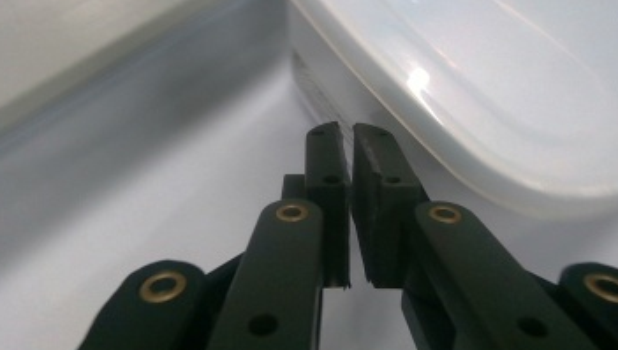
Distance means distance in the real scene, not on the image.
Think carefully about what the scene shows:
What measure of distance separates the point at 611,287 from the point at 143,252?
124 mm

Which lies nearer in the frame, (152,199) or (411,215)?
(411,215)

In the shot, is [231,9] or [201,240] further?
[231,9]

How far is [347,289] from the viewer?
0.125 metres

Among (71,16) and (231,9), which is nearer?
(71,16)

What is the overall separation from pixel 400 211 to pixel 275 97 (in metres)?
0.089

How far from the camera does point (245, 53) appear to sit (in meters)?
0.163

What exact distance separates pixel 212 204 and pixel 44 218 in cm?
5.6

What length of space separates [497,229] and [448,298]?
7.9 centimetres

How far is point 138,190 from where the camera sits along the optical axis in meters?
0.137

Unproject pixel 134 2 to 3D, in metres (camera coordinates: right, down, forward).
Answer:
(-0.069, -0.069, 0.152)

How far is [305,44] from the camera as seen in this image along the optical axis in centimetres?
16.1

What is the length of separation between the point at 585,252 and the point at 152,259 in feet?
0.468

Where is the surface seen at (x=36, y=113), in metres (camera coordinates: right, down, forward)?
(-0.100, -0.023, 0.142)

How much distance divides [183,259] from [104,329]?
2.90 inches

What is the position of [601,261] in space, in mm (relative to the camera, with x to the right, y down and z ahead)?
(99, 29, 125)

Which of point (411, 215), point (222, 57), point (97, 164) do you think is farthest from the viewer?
point (222, 57)

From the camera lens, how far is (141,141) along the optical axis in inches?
5.68

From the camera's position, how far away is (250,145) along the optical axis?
145mm

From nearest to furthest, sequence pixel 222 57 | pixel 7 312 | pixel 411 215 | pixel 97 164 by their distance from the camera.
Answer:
pixel 411 215
pixel 7 312
pixel 97 164
pixel 222 57

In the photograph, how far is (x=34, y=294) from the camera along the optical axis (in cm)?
12.2

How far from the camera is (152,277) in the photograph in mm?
65

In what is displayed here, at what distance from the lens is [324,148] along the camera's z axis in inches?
3.89
